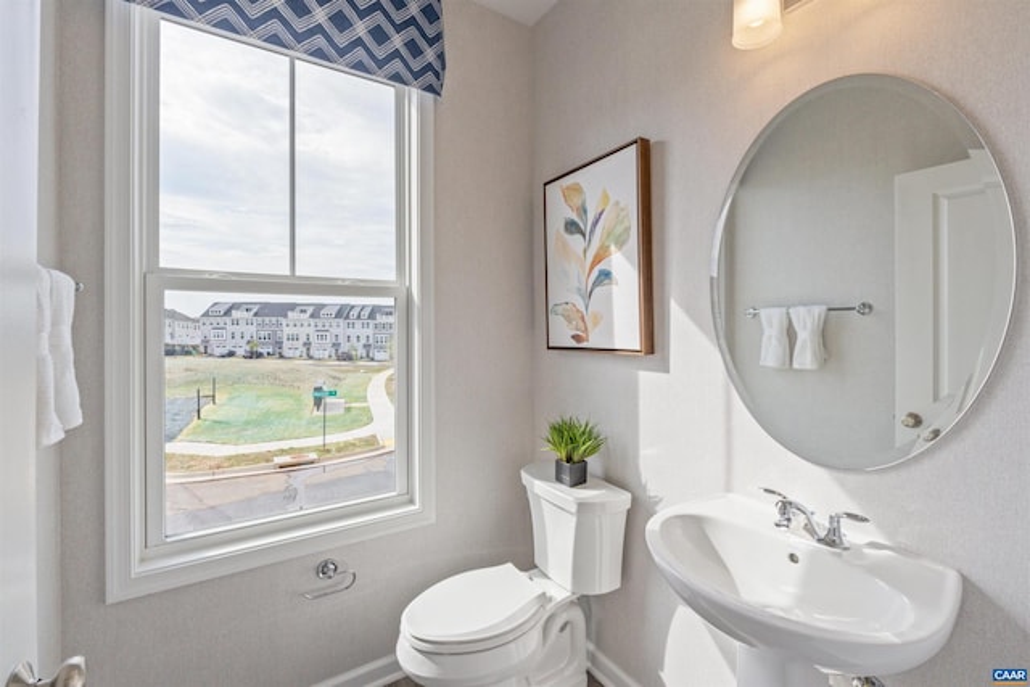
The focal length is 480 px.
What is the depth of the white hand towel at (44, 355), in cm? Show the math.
Opposite edges: (39, 265), (52, 445)
Actual size: about 37.7 cm
Size in pixels = sqrt((52 - 39)^2 + (445 - 265)^2) = 180 px
Distance = focal length * actual size / size in pixels = 480 * 37.7 / 180 = 100.5 cm
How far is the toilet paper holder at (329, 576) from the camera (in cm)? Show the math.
Opposite edges: (302, 597), (356, 572)
Actual size: about 20.5 cm
Size in pixels = sqrt((356 - 302)^2 + (597 - 572)^2) = 60 px
Distance = focal length * actual size / size in pixels = 480 * 20.5 / 60 = 164.0 cm
